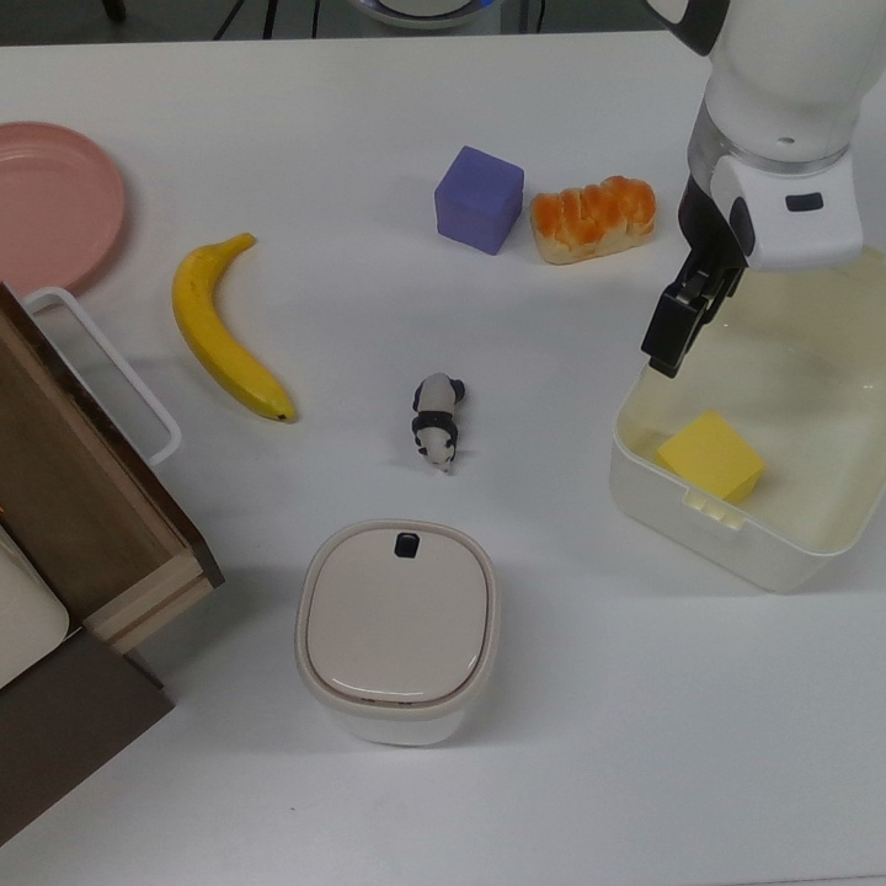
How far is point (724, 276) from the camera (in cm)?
72.6
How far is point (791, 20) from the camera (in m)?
0.535
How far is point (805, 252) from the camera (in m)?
0.609
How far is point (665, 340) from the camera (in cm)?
74.2
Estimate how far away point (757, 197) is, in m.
0.610
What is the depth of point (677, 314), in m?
0.705
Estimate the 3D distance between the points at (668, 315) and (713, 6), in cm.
19.9
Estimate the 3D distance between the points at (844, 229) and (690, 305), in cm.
11.5
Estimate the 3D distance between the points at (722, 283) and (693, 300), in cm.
4.3
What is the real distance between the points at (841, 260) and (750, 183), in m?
0.068
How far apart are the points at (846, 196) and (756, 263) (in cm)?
6.5
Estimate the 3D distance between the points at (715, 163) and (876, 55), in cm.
10.9
